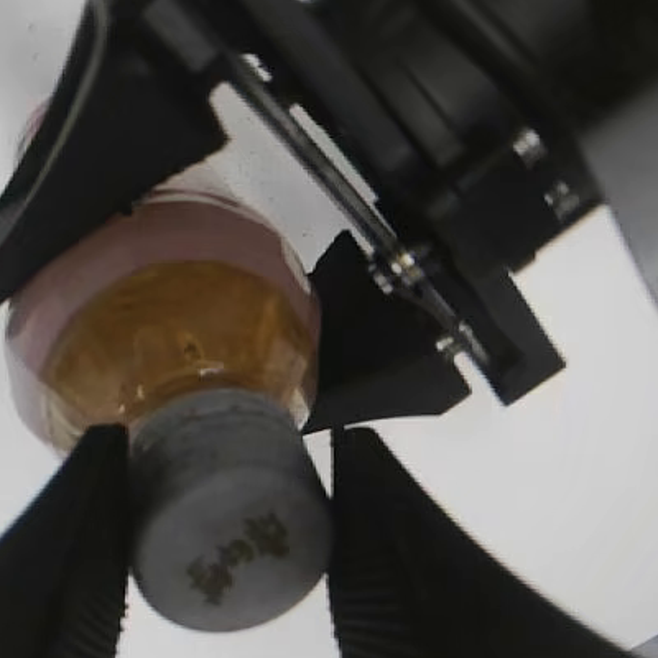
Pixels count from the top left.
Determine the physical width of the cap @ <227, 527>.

2.6 centimeters.

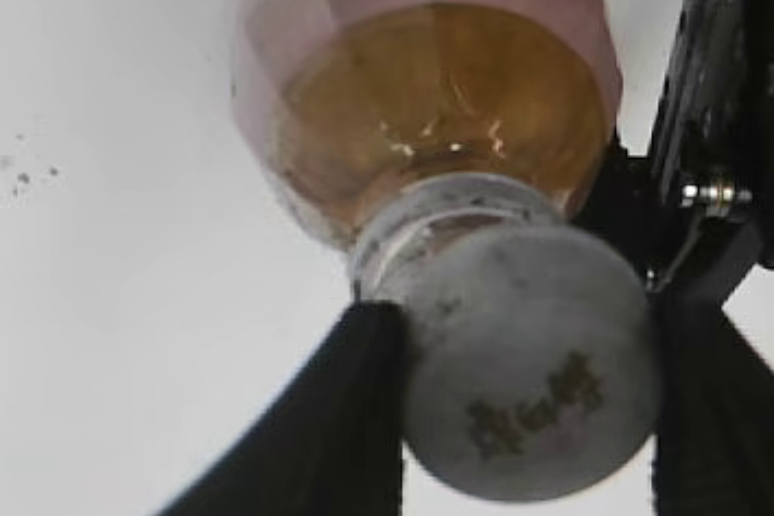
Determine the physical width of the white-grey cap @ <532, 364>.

2.6 centimeters.

